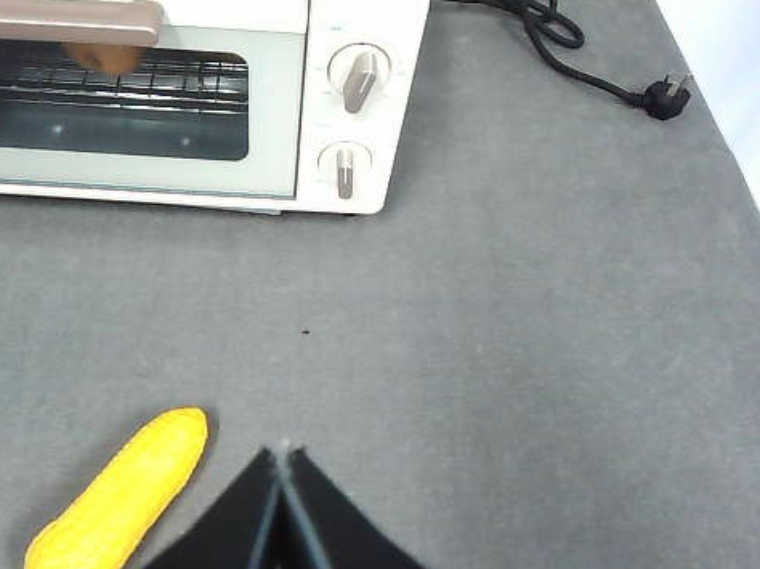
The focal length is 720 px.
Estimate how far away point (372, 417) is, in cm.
47.5
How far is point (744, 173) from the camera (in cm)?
63.3
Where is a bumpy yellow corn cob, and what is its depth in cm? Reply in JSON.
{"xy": [87, 544], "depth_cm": 37.4}
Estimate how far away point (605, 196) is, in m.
0.59
